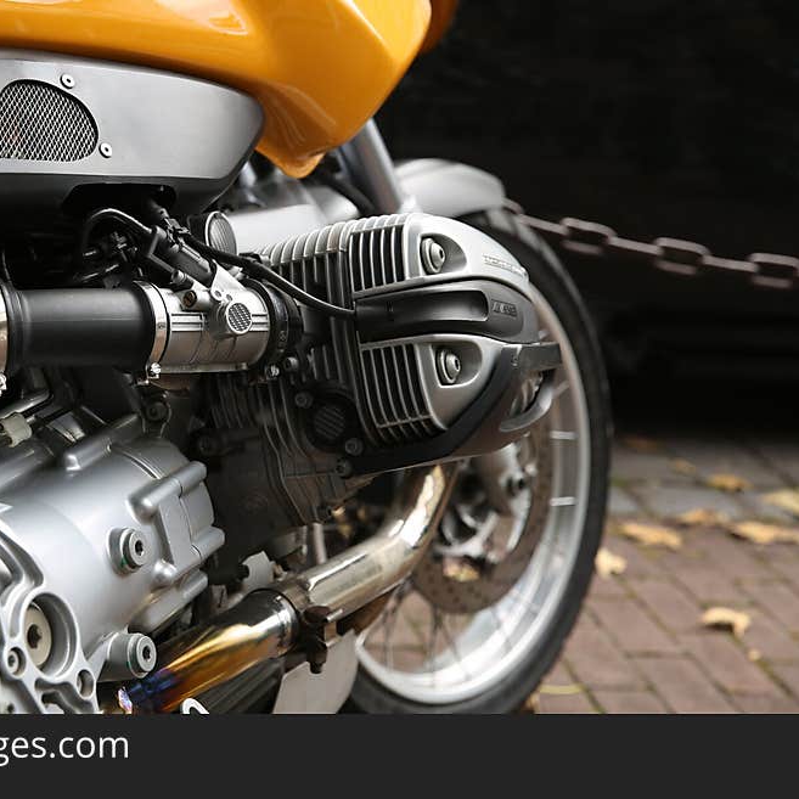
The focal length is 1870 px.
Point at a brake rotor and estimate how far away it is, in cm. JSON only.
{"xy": [488, 539], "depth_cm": 201.1}
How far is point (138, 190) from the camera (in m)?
1.360
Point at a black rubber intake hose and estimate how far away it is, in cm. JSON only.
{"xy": [79, 327], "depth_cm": 127.7}
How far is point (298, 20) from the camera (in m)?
1.430
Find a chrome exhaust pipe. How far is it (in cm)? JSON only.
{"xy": [299, 602], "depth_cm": 148.3}
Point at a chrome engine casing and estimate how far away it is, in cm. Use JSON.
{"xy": [65, 562], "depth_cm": 125.4}
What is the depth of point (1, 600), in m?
1.185
